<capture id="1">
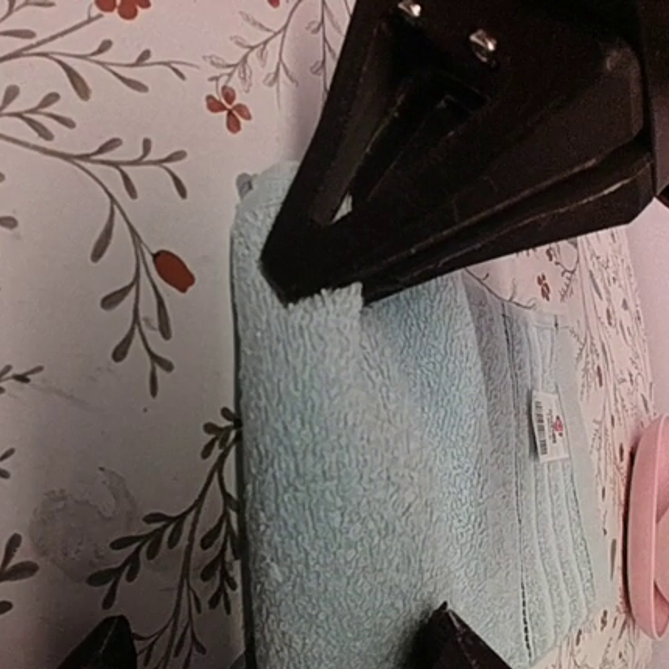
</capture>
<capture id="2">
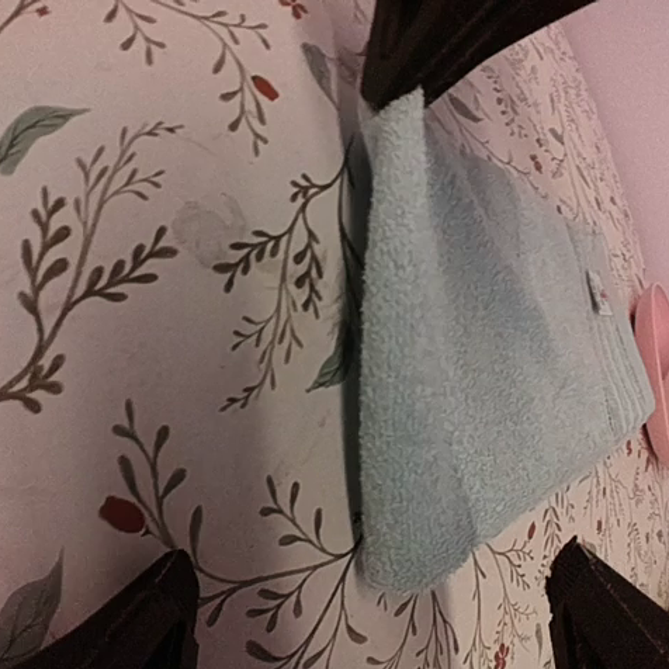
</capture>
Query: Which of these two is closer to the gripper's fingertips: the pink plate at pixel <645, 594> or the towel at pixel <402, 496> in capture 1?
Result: The towel.
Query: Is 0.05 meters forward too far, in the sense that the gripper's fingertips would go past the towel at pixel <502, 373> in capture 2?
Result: No.
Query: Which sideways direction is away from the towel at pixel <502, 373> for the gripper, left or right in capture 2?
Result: Left.
